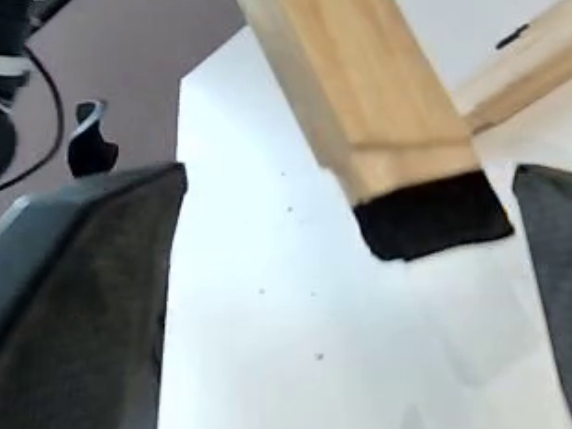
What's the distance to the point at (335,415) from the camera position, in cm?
24 centimeters
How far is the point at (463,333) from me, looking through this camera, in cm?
22 centimeters
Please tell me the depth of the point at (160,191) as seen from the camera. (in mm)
91 millimeters
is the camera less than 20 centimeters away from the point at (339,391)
No
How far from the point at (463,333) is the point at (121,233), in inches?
7 inches
